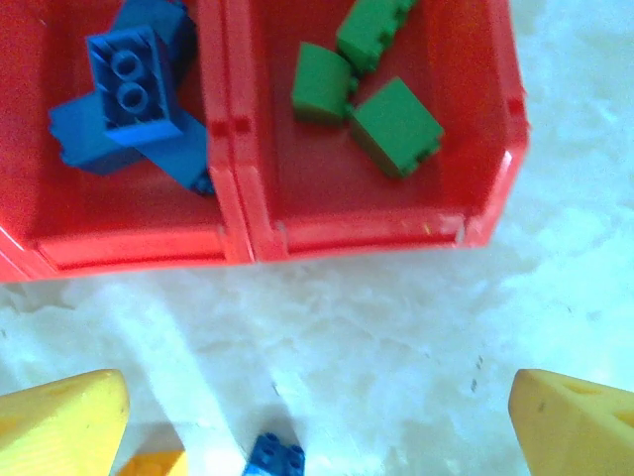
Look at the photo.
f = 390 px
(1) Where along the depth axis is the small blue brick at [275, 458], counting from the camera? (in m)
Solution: Depth: 0.211 meters.
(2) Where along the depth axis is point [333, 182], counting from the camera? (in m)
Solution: Depth: 0.234 meters.
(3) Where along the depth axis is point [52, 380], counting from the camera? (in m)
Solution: Depth: 0.235 meters.
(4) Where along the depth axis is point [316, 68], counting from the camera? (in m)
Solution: Depth: 0.206 meters.
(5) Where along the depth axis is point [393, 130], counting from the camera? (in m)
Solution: Depth: 0.202 meters.
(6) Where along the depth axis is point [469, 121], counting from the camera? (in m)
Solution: Depth: 0.190 meters.
